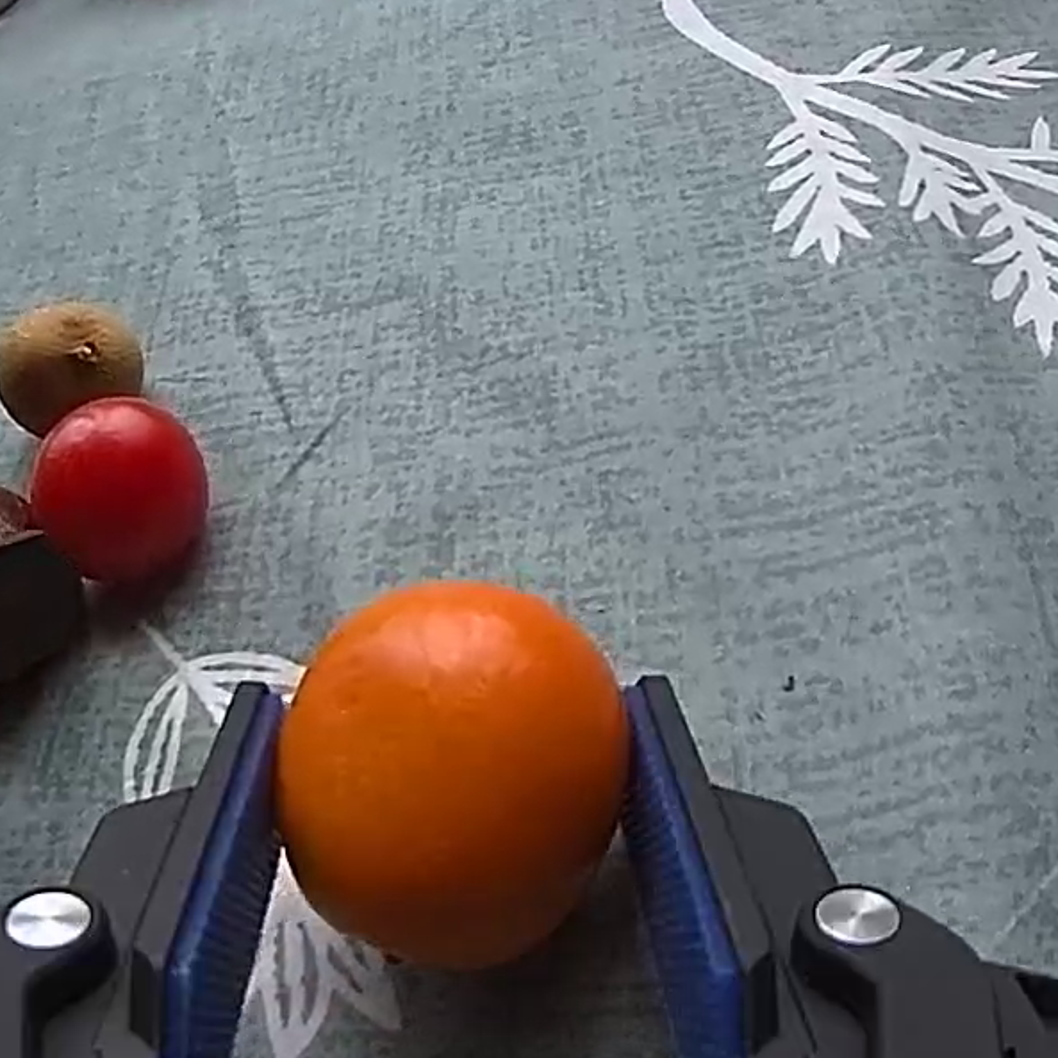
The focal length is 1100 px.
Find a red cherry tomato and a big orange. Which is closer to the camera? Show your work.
Red cherry tomato: at (120, 471), depth ≈ 16.6 cm
Big orange: at (457, 737), depth ≈ 10.0 cm
Comparison: 10.0 < 16.6
Closer to the camera: big orange
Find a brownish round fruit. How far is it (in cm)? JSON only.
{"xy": [70, 352], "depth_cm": 19.2}
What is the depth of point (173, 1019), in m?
0.070
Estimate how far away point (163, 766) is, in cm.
15.2
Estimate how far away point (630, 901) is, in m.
0.120
